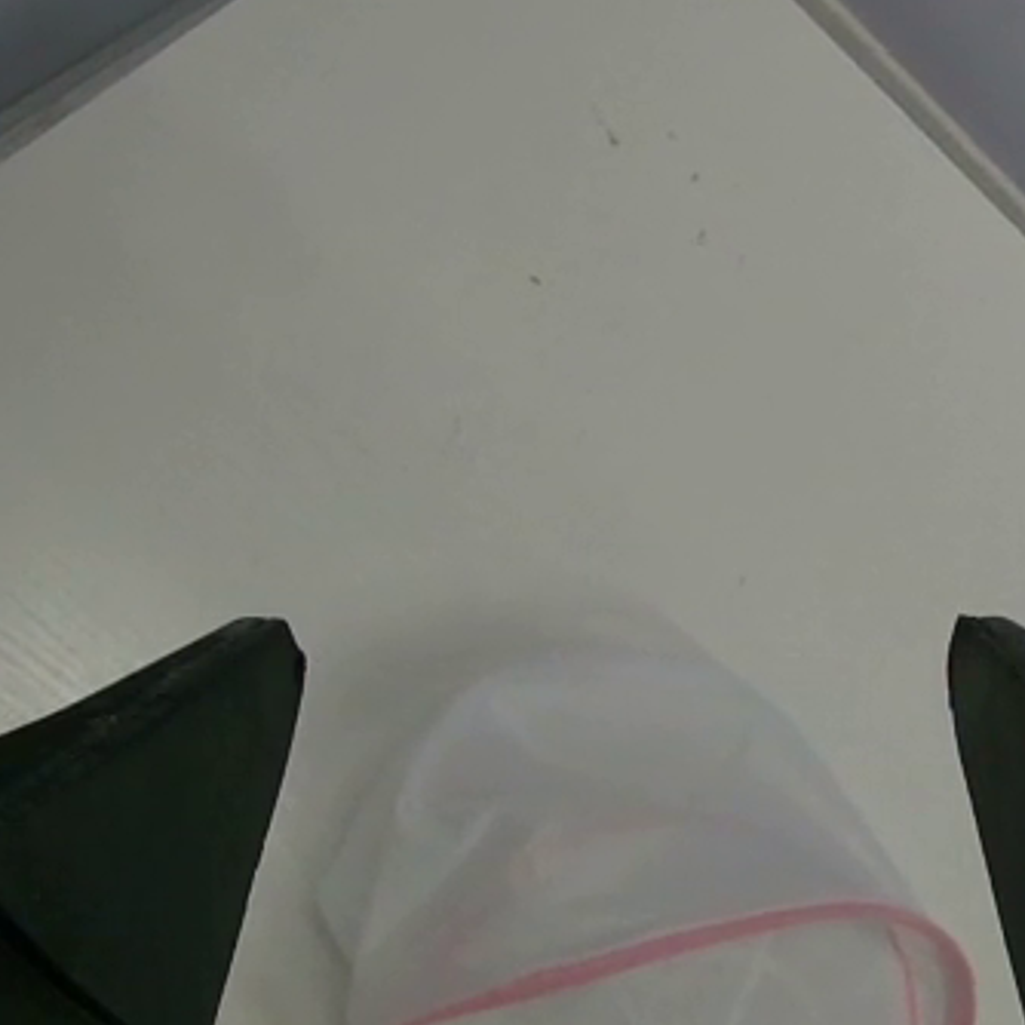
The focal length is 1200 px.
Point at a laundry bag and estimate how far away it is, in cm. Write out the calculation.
Pixel: (655, 992)
Edge pixels: (342, 942), (952, 942)
Span in pixels = 952 − 342 = 610 px
Real span ≈ 17.3 cm
Distance = focal length × real span ÷ span in pixels = 1200 × 17.3 ÷ 610 = 34.0 cm
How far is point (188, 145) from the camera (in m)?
0.40
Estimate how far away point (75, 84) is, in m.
0.41
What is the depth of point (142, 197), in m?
0.39
